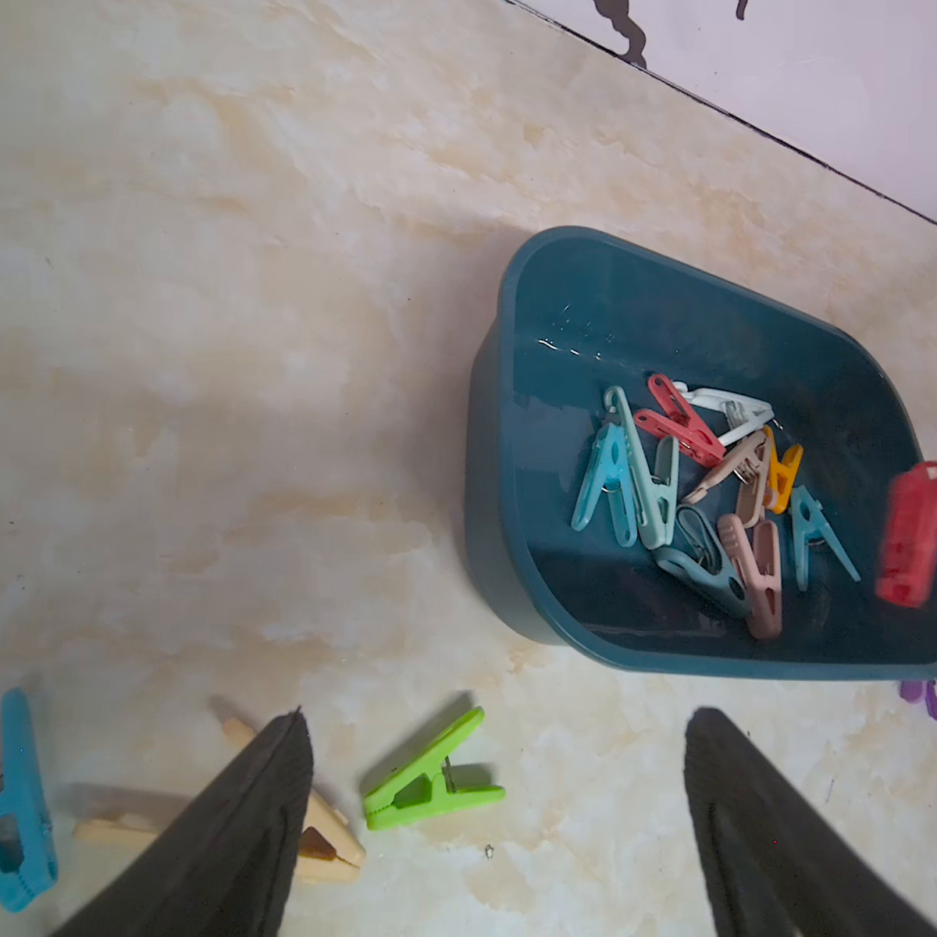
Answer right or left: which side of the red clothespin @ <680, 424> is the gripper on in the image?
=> Left
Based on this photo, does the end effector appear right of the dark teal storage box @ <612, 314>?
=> Nope
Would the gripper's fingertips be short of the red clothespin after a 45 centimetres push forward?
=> Nope
